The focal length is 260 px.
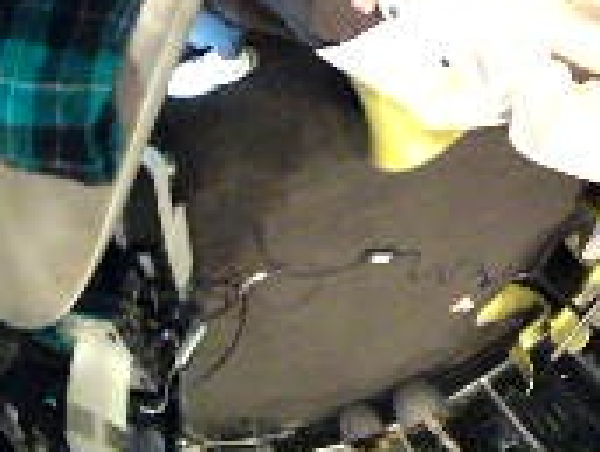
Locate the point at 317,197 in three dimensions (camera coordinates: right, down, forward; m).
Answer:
(0.067, -0.110, 1.065)

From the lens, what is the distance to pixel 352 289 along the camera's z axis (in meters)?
1.418

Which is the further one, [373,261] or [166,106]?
[373,261]

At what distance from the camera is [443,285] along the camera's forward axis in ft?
5.191

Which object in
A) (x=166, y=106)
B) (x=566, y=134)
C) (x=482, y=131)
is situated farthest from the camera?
(x=482, y=131)

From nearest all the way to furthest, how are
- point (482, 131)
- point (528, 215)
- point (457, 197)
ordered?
point (482, 131)
point (457, 197)
point (528, 215)

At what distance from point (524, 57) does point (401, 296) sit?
1.560 meters

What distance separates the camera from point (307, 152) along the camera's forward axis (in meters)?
0.950

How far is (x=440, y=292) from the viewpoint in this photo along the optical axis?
63.73 inches

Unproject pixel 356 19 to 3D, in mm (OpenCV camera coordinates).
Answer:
(51, -243, 247)

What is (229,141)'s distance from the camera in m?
0.905

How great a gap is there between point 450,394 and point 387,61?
378.4cm

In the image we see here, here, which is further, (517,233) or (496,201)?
(517,233)

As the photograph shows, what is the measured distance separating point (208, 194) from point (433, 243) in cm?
111.9

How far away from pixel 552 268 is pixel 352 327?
7.025 feet

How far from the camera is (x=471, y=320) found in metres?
2.023

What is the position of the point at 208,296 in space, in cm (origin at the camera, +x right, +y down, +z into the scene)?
(-43.2, 33.2, 128.4)

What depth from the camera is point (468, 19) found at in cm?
17.4

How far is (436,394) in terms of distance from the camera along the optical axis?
232.2 cm

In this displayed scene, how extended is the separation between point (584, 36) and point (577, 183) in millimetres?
2248

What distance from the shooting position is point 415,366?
7.447 feet

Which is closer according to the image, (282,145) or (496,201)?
(282,145)

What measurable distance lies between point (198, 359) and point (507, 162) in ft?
7.018
